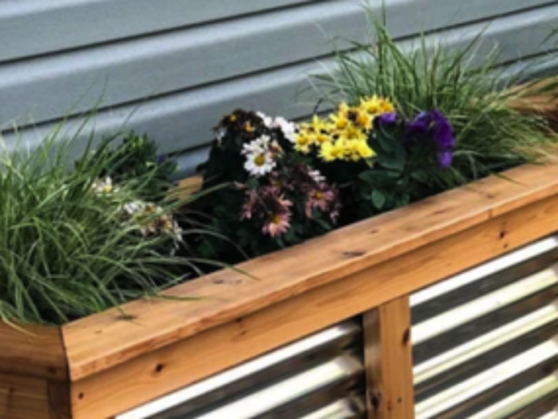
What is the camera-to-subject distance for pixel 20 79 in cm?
363

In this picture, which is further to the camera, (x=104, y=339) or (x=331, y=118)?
(x=331, y=118)

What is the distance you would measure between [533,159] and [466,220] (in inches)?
22.8

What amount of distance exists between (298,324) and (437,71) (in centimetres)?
118

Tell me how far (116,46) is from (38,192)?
2.80 feet

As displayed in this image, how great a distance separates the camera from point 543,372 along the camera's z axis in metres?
3.94

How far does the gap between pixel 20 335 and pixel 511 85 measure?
2589 mm

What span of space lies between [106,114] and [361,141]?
23.2 inches

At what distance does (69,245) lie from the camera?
9.90 feet

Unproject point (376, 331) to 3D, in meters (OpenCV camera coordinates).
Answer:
(0.19, 0.24, 3.33)

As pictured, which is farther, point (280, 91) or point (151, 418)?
point (280, 91)

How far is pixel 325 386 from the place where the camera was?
3242 millimetres

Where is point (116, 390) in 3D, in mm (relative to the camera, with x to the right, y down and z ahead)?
(-258, 288, 2746)

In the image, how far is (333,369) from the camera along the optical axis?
326 centimetres

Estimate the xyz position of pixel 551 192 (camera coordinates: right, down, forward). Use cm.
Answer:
(60, -4, 378)

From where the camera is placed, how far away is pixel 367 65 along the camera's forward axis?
4.33 meters

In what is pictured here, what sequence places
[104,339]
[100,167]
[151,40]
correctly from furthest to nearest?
[151,40] > [100,167] > [104,339]

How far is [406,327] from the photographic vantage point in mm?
3389

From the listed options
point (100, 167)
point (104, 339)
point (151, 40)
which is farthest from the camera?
point (151, 40)

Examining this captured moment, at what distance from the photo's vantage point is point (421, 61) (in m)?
4.45

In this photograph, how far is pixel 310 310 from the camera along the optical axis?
3.15 m

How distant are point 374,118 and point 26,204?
3.18ft

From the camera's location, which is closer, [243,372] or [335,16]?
[243,372]
